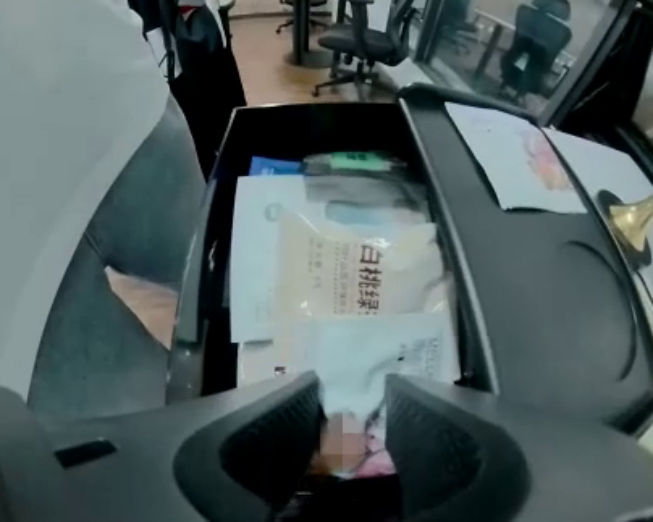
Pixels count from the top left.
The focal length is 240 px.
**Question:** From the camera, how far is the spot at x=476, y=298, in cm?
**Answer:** Roughly 8.5 centimetres

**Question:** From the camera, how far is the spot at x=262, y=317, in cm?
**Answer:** Roughly 11.7 centimetres

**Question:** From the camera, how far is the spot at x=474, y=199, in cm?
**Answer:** Roughly 10.8 centimetres

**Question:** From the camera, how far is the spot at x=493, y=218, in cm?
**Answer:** Roughly 10.3 centimetres

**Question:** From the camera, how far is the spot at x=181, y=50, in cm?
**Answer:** Roughly 34.2 centimetres

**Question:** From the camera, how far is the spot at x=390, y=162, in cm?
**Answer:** Roughly 15.7 centimetres

